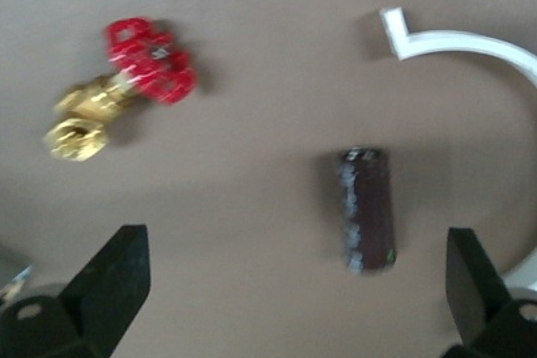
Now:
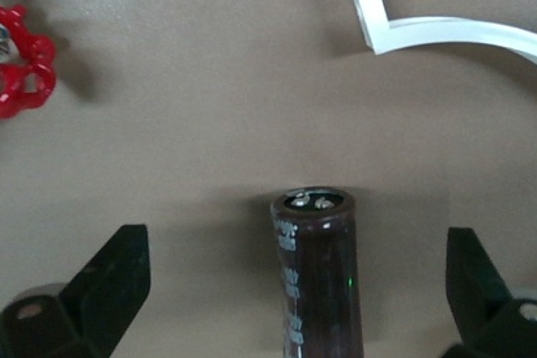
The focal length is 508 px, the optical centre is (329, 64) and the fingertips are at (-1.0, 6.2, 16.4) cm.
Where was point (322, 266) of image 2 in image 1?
[369, 199]
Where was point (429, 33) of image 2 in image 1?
[434, 44]
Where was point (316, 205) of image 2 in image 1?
[363, 158]
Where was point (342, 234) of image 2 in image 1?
[381, 177]
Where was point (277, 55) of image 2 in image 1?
[333, 60]
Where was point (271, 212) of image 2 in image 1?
[333, 162]
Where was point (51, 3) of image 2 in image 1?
[183, 29]
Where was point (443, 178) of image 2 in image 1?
[446, 139]
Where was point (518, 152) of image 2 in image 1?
[497, 123]
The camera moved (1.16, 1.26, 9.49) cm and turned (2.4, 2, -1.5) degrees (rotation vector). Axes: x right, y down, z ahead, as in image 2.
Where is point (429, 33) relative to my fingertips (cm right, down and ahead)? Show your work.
Match in image 1: (434, 44)
Lens distortion: small
Without the rotation = (434, 44) rotated by (-2.4, -2, 1.5) degrees = (416, 68)
Shift in y = 68 - 33 = 35 px
Pixels from centre = 68 - 64 = 4 px
Depth = (focal length * move down - pixels from centre * move ahead) / shift = (508 * 1.26 - 4 * 9.49) / 35 = (640.08 - 37.96) / 35 = 602.12 / 35 = 17.2 cm
Right of the camera = (x - centre x) * depth / focal length = (429 - 329) * 17.2 / 508 = 3.4 cm
Down from the camera = (y - centre y) * depth / focal length = (33 - 64) * 17.2 / 508 = -1.0 cm
From the fingertips = (right, down, depth) - fingertips = (3.4, -1.0, 17.2) - (-1.0, 6.2, 16.4) = (4.4, -7.2, 0.8) cm
Between the fingers? no
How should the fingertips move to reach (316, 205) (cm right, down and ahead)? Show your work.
Match in image 1: (363, 158)
Lens distortion: small
Without the rotation = (363, 158) rotated by (-2.4, -2, 1.5) degrees = (343, 181)
Shift in x = 343 - 316 = 27 px
Pixels from centre = 343 - 329 = 14 px
Depth = (focal length * move right - pixels from centre * move ahead) / shift = (508 * 1.16 - 14 * 9.49) / 27 = (589.28 - 132.86) / 27 = 456.42 / 27 = 16.9 cm
Right of the camera = (x - centre x) * depth / focal length = (316 - 329) * 16.9 / 508 = -0.4 cm
Down from the camera = (y - centre y) * depth / focal length = (205 - 64) * 16.9 / 508 = 4.7 cm
From the fingertips = (right, down, depth) - fingertips = (-0.4, 4.7, 16.9) - (-1.0, 6.2, 16.4) = (0.6, -1.5, 0.5) cm
Between the fingers? maybe
